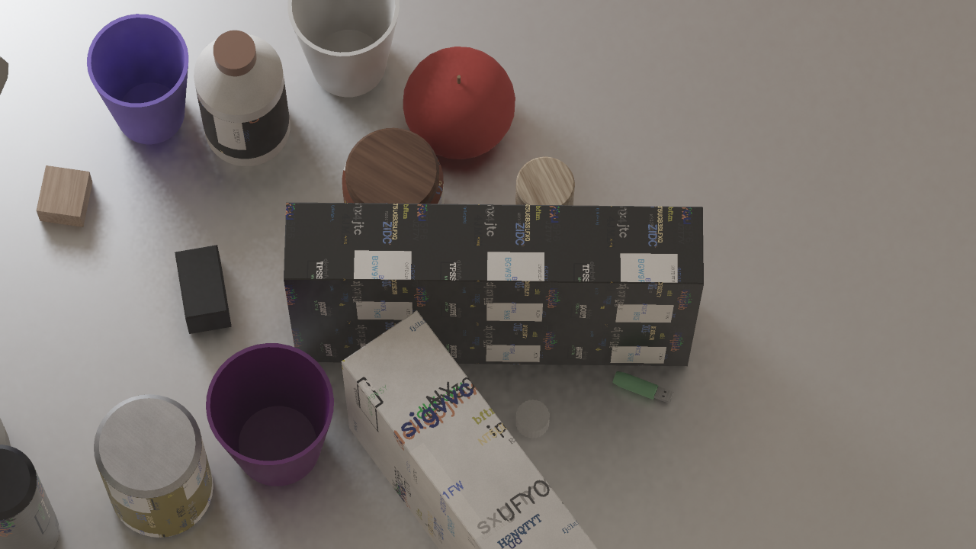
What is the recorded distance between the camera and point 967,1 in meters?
2.45

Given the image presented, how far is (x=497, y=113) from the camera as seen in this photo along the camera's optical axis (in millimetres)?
2348

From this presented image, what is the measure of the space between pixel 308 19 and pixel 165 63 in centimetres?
11.0

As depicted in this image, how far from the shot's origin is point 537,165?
231.9 cm

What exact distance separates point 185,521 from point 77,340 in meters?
0.17

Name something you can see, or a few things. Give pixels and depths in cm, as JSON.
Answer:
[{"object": "can", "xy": [154, 465], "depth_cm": 220.6}, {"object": "plug", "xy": [642, 386], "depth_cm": 232.9}]

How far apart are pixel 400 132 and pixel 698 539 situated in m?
0.36

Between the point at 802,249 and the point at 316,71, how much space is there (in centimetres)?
38.1

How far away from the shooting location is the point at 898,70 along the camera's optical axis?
242.8 centimetres

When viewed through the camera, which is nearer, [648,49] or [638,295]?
[638,295]

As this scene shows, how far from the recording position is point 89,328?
235.6 cm

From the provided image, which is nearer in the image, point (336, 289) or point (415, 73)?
point (336, 289)

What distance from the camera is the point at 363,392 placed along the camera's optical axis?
2.18 metres

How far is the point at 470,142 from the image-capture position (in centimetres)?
235.0

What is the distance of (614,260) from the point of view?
2187 millimetres

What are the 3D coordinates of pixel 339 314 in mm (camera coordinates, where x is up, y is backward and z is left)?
(-28, -2247, 103)

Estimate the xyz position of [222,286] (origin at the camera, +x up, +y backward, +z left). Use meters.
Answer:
(-0.009, -2.330, 0.191)
